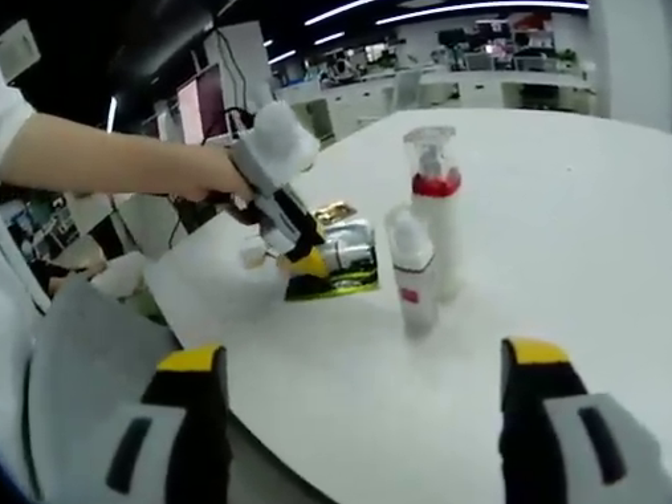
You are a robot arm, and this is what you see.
Question: The smaller white bottle at pixel <411, 247>: how wide (centimeters)?
Answer: about 3.1 cm

